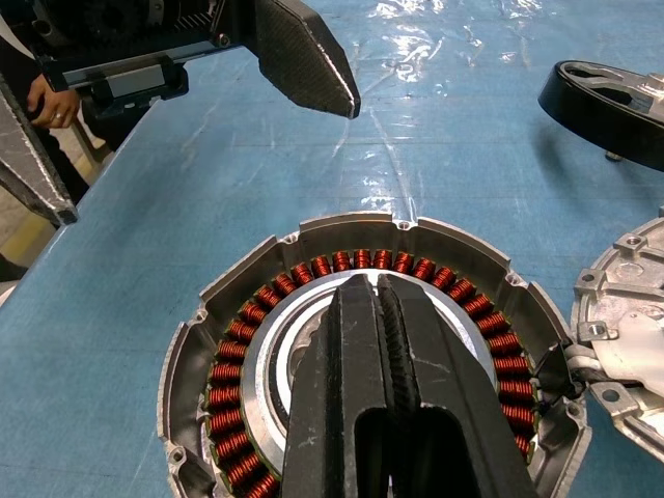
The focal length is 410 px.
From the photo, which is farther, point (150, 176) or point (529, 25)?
point (529, 25)

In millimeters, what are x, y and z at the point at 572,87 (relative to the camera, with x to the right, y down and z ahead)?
(98, -64, 163)

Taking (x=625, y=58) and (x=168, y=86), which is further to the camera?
(x=625, y=58)

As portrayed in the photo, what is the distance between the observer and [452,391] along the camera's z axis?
61 millimetres

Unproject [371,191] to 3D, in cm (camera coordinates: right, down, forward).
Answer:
(2.1, -2.6, 18.6)

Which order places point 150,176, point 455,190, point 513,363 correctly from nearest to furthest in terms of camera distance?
point 513,363 → point 455,190 → point 150,176

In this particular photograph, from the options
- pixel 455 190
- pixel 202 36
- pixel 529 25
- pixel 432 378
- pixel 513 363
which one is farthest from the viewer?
pixel 529 25

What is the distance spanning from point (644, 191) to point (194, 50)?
0.19 metres

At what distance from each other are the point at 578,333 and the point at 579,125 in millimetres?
102

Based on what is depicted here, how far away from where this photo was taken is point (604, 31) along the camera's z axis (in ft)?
0.89

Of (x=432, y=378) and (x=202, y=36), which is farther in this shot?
(x=202, y=36)

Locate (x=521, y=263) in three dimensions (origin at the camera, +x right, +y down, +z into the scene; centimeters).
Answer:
(7.2, 0.6, 15.1)

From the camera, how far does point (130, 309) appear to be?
0.15m

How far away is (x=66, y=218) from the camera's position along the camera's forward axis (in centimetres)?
8.4

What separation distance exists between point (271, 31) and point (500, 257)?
0.318ft

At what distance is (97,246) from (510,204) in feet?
0.59

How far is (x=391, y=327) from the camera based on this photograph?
0.244 feet

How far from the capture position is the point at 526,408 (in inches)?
3.76

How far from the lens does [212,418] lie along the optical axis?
0.322ft

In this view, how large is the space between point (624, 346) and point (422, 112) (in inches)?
6.58

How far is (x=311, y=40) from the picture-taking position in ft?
0.38

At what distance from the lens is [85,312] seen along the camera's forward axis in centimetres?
15.4
